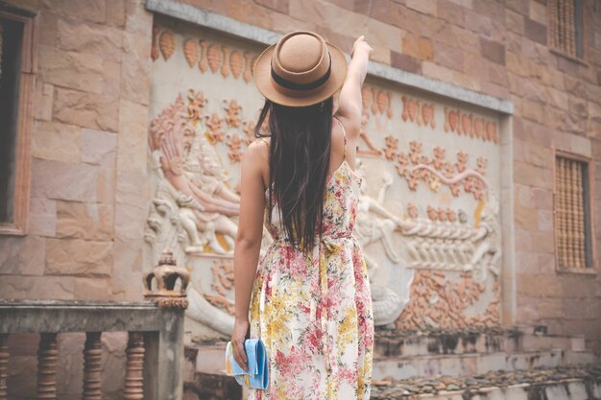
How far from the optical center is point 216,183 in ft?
20.9

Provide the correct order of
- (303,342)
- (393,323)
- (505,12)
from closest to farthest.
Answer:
(303,342) → (393,323) → (505,12)

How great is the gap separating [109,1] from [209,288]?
2.36m

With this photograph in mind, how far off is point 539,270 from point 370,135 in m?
3.14

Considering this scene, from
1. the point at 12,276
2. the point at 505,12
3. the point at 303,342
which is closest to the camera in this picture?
the point at 303,342

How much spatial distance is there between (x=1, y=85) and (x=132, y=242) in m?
1.43

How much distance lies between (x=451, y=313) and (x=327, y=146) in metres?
6.35

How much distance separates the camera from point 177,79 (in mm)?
6305

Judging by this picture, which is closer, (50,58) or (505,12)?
(50,58)

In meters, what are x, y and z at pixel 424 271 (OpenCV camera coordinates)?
(1.34, 0.78, 8.32)

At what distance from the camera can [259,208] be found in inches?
101

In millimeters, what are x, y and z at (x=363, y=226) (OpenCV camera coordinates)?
(626, 267, 7684)

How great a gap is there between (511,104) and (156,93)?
4.97m

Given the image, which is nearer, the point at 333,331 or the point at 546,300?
the point at 333,331

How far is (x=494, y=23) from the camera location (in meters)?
9.38

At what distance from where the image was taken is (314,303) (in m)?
2.55

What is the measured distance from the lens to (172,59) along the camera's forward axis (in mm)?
6285

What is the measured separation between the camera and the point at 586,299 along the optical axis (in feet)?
33.7

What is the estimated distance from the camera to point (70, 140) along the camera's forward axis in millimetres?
5430

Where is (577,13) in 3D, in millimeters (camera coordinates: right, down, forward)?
(3858, -2594, 10758)

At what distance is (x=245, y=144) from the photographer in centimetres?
675

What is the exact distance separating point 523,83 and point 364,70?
7313 mm

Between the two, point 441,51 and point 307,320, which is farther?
point 441,51
